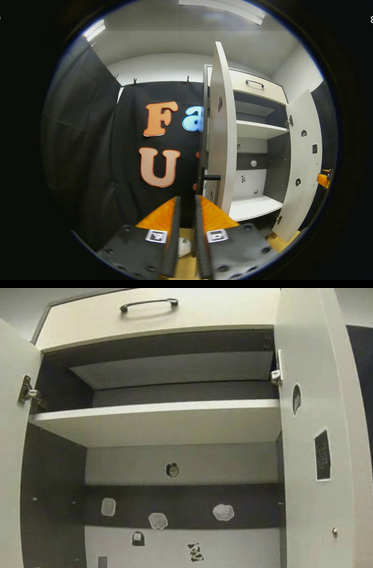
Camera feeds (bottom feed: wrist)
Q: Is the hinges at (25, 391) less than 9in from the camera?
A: no
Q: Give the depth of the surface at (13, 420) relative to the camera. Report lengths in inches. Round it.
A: roughly 21in
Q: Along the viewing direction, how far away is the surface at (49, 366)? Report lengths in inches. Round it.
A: roughly 26in
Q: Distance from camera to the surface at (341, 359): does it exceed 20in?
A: no
